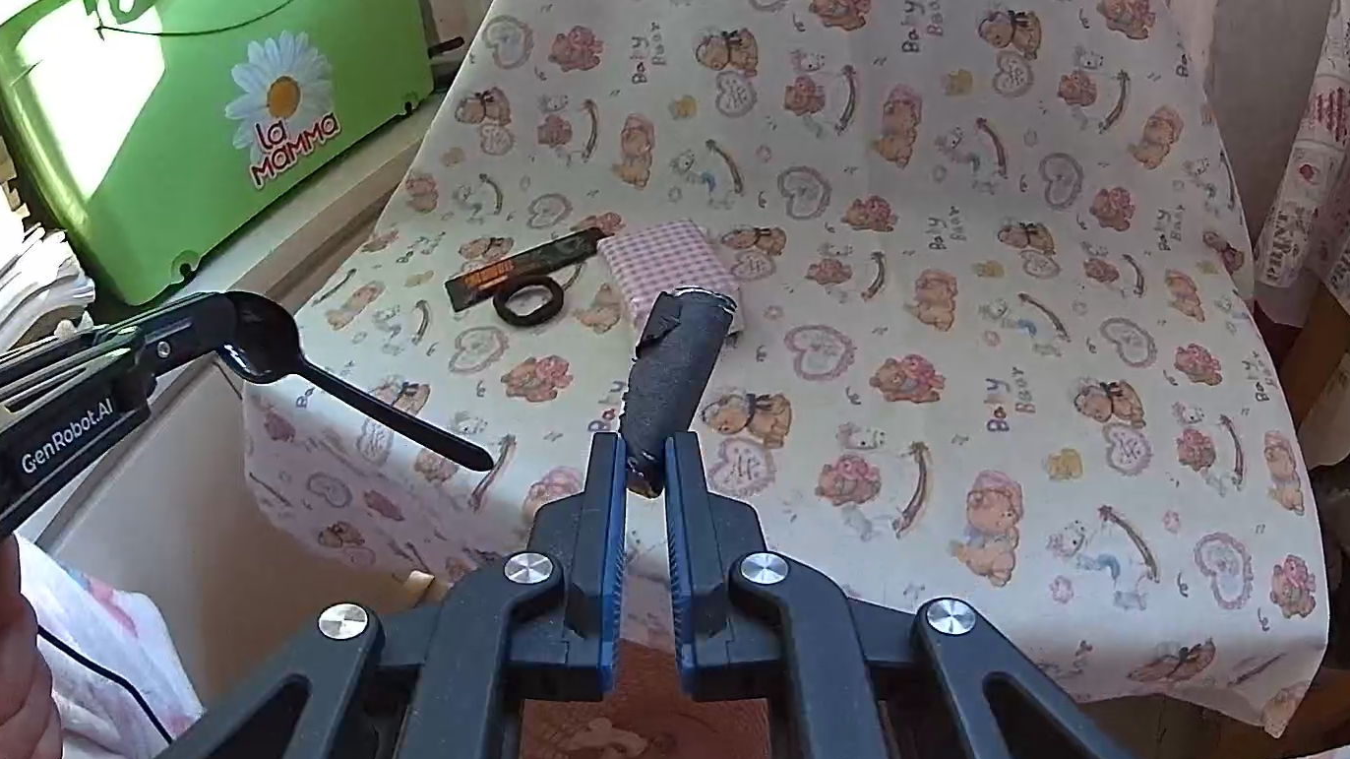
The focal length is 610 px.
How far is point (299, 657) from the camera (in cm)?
5.2
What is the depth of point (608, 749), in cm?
44.4
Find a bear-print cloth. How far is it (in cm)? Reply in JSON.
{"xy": [804, 0], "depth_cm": 29.7}
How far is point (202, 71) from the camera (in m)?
0.332
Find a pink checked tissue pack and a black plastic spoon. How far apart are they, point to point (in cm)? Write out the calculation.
Pink checked tissue pack: pixel (662, 258), depth ≈ 28.7 cm
Black plastic spoon: pixel (263, 351), depth ≈ 18.3 cm
Difference in the image plane ≈ 14.8 cm
Depth difference = 28.7 − 18.3 = 10.4 cm
Total distance = √(difference in the image plane² + depth difference²) = √(14.8² + 10.4²) = 18.1 cm
